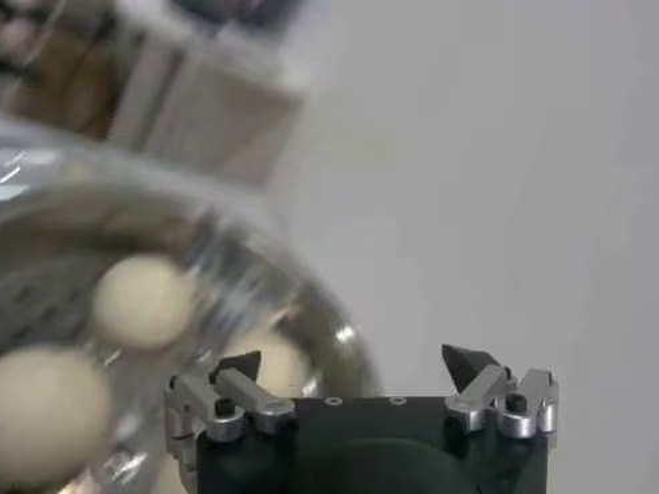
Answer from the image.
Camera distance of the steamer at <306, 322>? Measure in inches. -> Approximately 15.8 in.
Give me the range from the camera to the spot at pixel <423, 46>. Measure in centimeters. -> About 68.0 cm.
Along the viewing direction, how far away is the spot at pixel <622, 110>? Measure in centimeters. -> It's about 45.1 cm away.
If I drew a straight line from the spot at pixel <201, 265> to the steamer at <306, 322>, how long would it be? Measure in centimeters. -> About 11.3 cm, straight-line.
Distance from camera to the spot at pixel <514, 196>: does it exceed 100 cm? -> No
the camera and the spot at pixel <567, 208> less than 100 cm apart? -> Yes
